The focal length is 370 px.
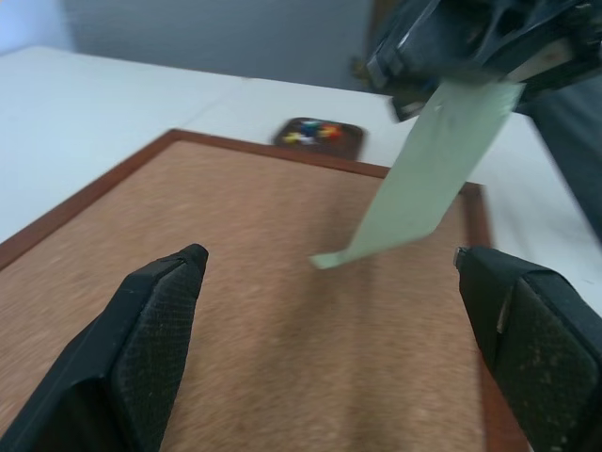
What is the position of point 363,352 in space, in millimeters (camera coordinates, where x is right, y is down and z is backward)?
(29, 58, -173)

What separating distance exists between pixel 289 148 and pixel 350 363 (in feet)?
0.751

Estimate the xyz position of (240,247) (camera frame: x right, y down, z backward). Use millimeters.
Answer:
(-37, 11, -227)

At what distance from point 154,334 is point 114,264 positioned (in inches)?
6.41

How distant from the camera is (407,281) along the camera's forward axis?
0.212 metres

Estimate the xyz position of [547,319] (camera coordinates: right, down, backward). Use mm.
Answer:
(43, 16, -64)

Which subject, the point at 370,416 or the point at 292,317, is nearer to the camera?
the point at 370,416

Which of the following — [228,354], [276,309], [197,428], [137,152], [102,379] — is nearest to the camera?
[102,379]

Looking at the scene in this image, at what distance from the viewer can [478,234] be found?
259mm

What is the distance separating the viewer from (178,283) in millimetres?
82

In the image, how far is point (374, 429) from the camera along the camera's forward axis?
0.144 metres

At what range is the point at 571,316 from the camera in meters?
0.062

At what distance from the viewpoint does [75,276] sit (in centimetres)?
20.1

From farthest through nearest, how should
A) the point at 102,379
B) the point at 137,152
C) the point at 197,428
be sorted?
the point at 137,152 → the point at 197,428 → the point at 102,379

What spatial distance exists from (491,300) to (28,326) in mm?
197

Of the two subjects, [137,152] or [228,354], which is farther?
[137,152]

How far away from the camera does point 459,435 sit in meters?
0.144

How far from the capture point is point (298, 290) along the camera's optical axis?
0.202 m

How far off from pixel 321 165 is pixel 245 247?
127mm

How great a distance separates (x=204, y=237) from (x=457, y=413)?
6.54 inches

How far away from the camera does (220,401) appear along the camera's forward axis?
15.0 centimetres

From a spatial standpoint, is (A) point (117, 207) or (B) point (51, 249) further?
(A) point (117, 207)

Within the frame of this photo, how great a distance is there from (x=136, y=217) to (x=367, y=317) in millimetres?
164
